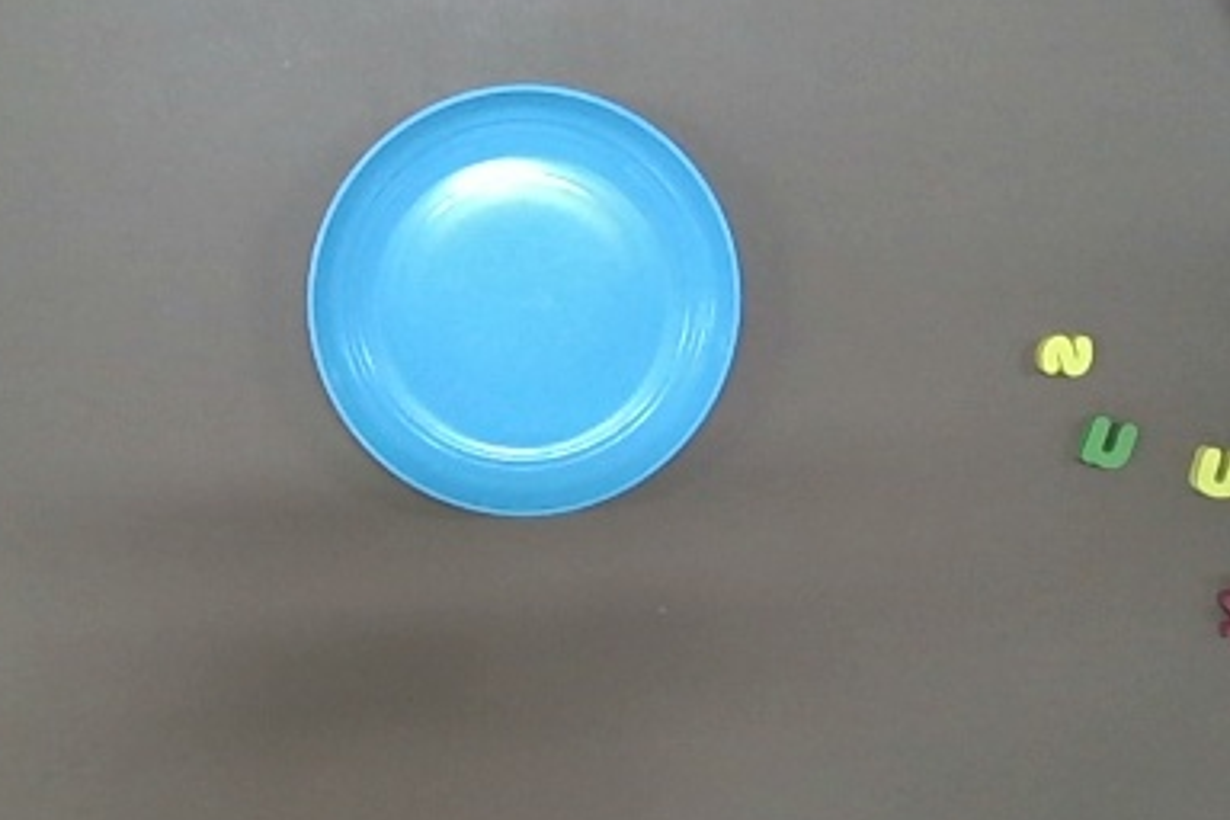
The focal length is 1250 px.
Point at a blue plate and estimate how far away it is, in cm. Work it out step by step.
Position in the image: (526, 299)
Edge pixels: (305, 302), (741, 302)
Span in the image = 741 - 305 = 436 px
True span: about 20.0 cm
Distance = focal length * true span / span in the image = 1250 * 20.0 / 436 = 57.3 cm
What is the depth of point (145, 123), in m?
0.576
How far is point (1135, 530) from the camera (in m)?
0.620
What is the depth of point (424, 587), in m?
0.616
